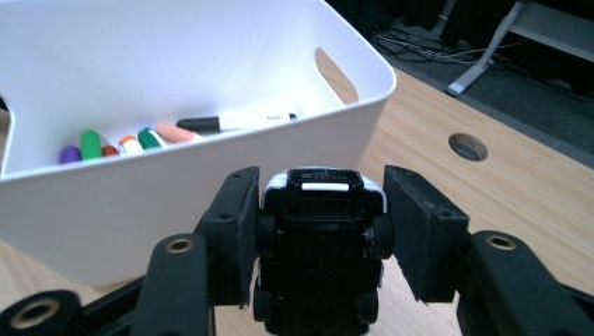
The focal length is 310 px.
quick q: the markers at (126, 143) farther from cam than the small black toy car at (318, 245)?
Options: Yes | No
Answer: Yes
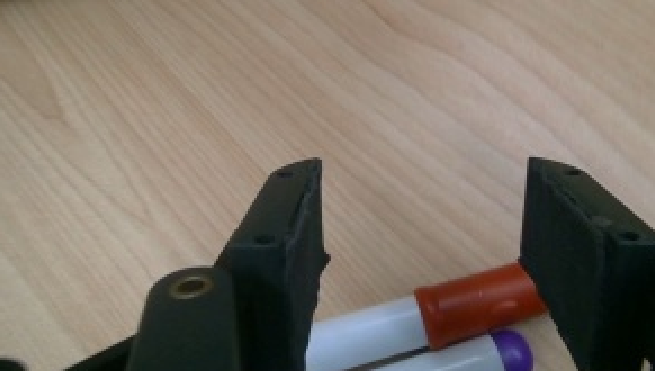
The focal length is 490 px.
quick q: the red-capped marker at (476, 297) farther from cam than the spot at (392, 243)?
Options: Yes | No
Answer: No
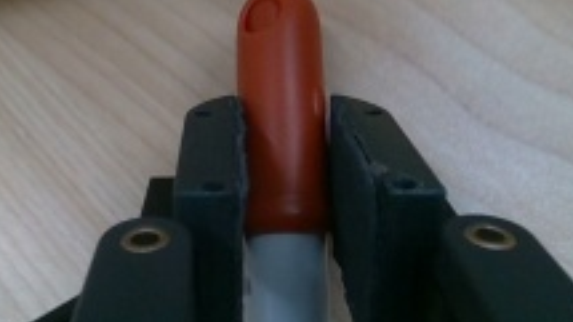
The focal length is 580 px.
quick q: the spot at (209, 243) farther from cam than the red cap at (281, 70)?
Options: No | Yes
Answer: No
